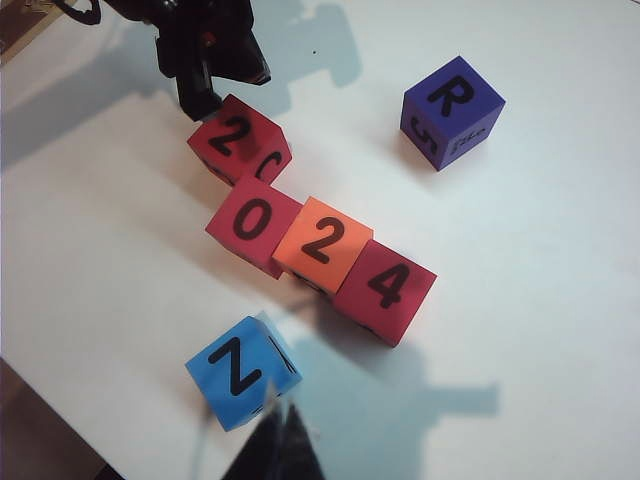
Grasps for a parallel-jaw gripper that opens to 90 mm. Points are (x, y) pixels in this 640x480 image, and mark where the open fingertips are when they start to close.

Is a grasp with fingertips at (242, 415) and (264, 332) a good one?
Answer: No

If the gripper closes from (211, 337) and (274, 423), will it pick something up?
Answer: Yes

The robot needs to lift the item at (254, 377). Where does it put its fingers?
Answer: [[205, 405], [294, 338]]

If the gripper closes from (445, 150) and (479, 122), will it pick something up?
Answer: No

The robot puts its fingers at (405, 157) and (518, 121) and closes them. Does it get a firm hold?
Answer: Yes

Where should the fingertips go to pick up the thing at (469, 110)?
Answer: [[390, 125], [506, 121]]

